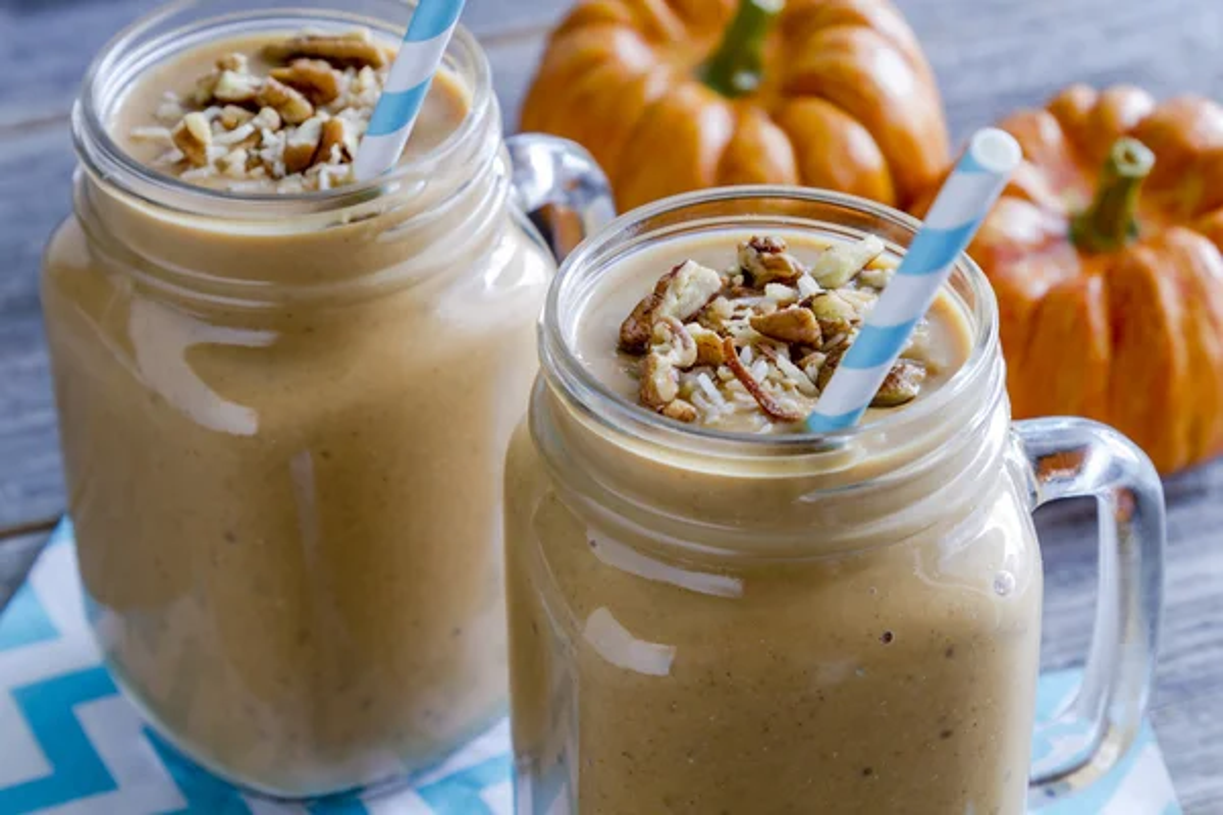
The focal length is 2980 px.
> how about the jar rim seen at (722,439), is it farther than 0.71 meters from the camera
No.
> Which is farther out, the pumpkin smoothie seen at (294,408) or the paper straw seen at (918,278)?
pumpkin smoothie
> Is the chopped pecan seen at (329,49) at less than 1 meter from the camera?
Yes.
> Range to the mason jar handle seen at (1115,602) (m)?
0.520
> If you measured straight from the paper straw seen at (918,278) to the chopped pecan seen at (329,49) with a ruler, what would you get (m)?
0.155
